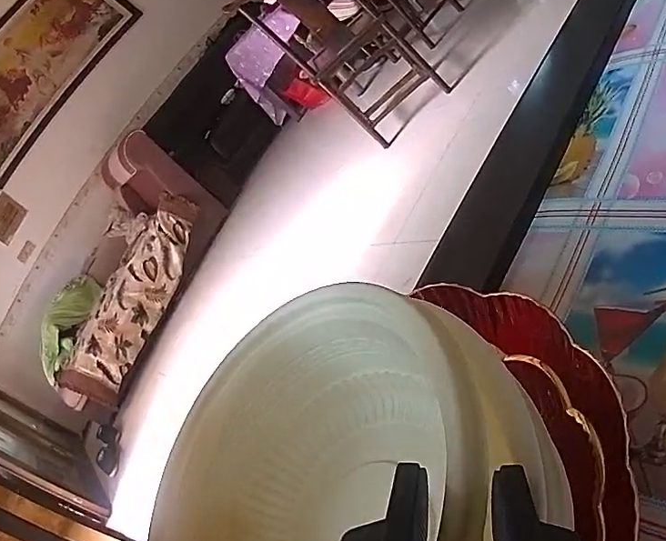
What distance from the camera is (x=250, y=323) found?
249.0 cm

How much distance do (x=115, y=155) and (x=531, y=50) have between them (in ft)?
9.246

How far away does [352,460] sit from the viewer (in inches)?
7.54

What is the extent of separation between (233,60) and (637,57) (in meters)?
3.582

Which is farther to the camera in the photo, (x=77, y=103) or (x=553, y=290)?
(x=77, y=103)

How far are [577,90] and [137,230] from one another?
388.6 cm

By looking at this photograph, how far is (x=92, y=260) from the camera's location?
4082 mm

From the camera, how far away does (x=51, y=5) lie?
387.3 centimetres

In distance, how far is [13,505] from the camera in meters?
0.972

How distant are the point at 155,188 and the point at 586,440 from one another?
376.7cm

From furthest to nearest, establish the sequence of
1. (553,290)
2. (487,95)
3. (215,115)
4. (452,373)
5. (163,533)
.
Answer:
(215,115)
(487,95)
(553,290)
(163,533)
(452,373)

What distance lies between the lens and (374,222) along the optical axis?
2.164m

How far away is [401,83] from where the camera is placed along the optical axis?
276.4 cm

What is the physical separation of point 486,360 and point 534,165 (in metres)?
0.242

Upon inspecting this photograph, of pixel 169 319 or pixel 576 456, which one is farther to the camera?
pixel 169 319

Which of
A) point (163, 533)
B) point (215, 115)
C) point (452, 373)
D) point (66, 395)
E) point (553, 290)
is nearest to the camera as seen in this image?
point (452, 373)

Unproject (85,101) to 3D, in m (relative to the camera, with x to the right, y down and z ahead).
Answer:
(-2.038, -1.381, 4.087)

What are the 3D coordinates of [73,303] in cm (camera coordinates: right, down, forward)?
(-191.1, 18.4, 377.7)

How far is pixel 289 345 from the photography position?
0.649 ft

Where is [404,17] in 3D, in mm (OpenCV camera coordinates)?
(347, -1459, 2975)

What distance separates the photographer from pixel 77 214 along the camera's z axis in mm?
4071

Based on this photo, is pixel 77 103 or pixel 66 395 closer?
pixel 66 395

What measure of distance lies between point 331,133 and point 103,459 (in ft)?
7.831
